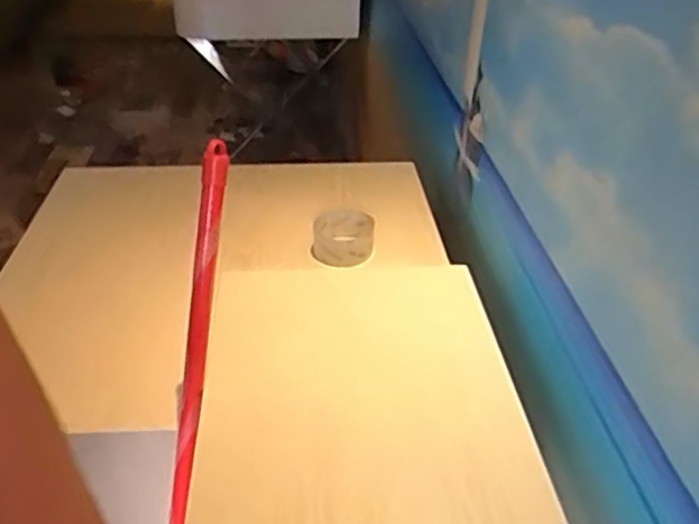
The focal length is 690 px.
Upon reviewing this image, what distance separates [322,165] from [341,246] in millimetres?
328

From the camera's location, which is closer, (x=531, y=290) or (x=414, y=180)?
(x=531, y=290)

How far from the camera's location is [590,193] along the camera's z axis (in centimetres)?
62.9

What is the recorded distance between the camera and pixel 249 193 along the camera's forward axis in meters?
1.17

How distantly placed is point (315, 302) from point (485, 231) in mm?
301

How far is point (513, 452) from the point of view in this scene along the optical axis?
593 mm

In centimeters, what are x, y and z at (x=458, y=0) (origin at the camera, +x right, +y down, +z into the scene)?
(18.0, -43.5, 112.9)

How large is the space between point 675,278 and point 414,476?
0.973ft

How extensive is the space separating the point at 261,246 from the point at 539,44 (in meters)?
0.48

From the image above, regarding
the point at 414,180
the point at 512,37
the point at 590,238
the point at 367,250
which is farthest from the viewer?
the point at 414,180

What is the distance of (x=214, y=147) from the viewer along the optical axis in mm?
617

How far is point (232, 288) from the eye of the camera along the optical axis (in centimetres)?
83.1

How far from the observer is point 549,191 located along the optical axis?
739 millimetres

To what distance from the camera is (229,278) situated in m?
0.84

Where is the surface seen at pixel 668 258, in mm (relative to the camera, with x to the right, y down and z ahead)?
(230, -3, 499)

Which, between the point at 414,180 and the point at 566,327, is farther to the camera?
the point at 414,180

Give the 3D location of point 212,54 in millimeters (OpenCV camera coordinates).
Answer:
(-546, -830, 2705)

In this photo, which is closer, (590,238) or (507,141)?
(590,238)

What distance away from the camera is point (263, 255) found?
999 mm

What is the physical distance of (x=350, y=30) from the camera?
2541mm

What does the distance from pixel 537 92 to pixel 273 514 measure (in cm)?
52.8

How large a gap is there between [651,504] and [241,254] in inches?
24.85

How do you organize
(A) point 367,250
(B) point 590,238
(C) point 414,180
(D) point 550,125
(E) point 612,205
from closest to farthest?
(E) point 612,205
(B) point 590,238
(D) point 550,125
(A) point 367,250
(C) point 414,180
